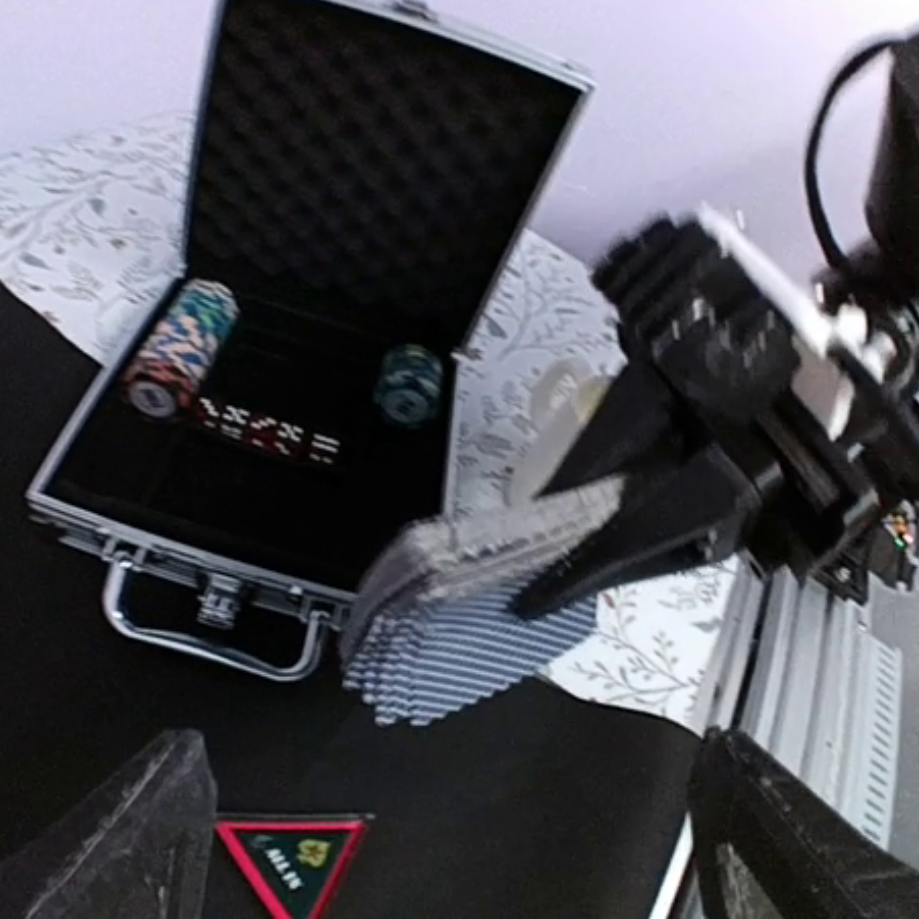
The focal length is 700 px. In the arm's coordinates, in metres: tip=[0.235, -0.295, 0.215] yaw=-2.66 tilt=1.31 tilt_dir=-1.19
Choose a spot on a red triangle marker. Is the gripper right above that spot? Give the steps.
Red triangle marker: pixel (290, 858)
Where the gripper would land: (275, 916)
Offset right in the picture ≈ 0.003 m
Offset up in the picture ≈ 0.025 m
Picture right, in the arm's axes = (cos(yaw), sin(yaw)) = (cos(-2.66), sin(-2.66)) = (-0.886, -0.463)
Picture up, in the arm's axes = (-sin(yaw), cos(yaw)) = (0.463, -0.886)
Move = offset right × picture right + offset up × picture up = 0.003 × (-0.886, -0.463) + 0.025 × (0.463, -0.886) = (0.009, -0.024) m
New position = tip + move = (0.235, -0.295) + (0.009, -0.024) = (0.244, -0.319) m
Distance to move = √(0.009² + (-0.024)²) = 0.026 m
Lined up (within 0.02 m)? 0.026 ≥ 0.02, so no
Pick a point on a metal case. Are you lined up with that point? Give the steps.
Metal case: pixel (227, 583)
Where the gripper would land: (275, 916)
Offset right in the picture ≈ -0.044 m
Offset up in the picture ≈ 0.137 m
Picture right, in the arm's axes = (cos(yaw), sin(yaw)) = (cos(-2.66), sin(-2.66)) = (-0.886, -0.463)
Picture up, in the arm's axes = (-sin(yaw), cos(yaw)) = (0.463, -0.886)
Move = offset right × picture right + offset up × picture up = -0.044 × (-0.886, -0.463) + 0.137 × (0.463, -0.886) = (0.102, -0.101) m
New position = tip + move = (0.235, -0.295) + (0.102, -0.101) = (0.337, -0.396) m
Distance to move = √(0.102² + (-0.101)²) = 0.144 m
Lined up (within 0.02 m)? 0.144 ≥ 0.02, so no
